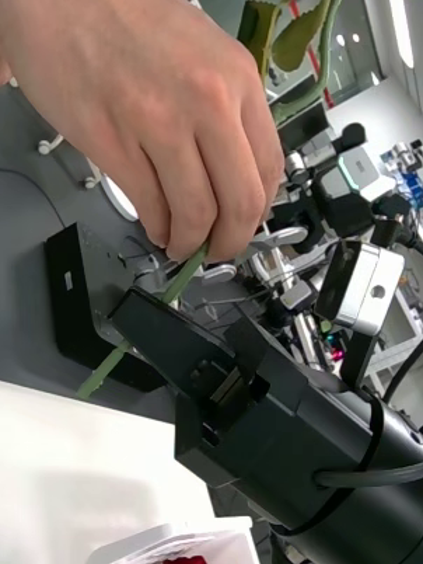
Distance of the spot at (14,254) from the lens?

The camera is 88.4 in from the spot at (14,254).

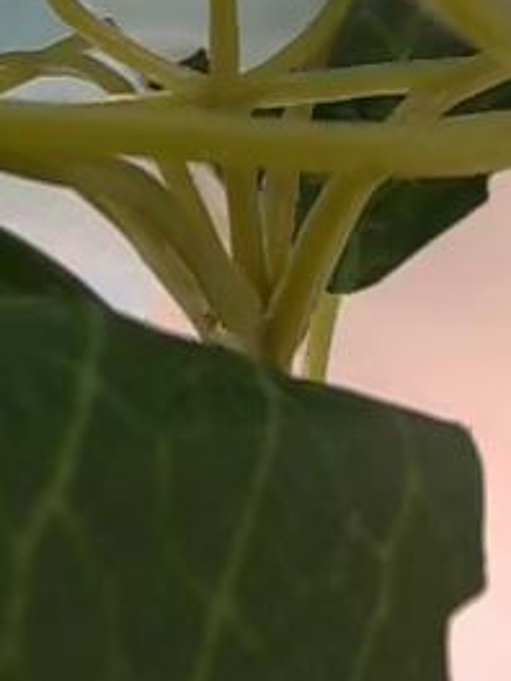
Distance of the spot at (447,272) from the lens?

The camera is 6.1 in from the spot at (447,272).

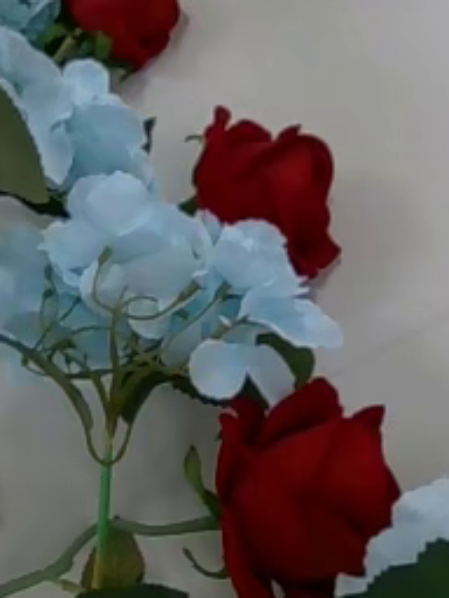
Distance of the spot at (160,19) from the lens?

The camera is 22.9 in from the spot at (160,19).

